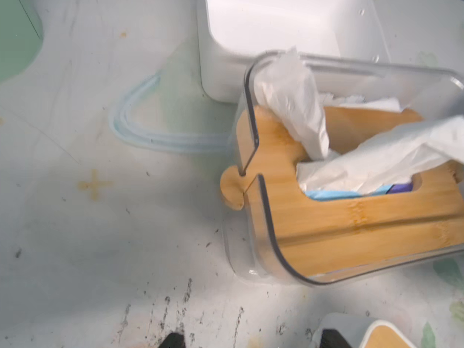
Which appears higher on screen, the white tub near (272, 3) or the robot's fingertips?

The white tub near (272, 3).

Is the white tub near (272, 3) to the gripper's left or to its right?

Right.

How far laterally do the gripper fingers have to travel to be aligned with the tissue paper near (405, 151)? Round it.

8 centimetres to the right.

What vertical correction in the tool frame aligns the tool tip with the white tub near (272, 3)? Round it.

14 centimetres up.

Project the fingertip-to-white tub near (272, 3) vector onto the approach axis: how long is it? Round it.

30 centimetres.

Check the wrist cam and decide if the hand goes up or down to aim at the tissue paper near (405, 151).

Up.

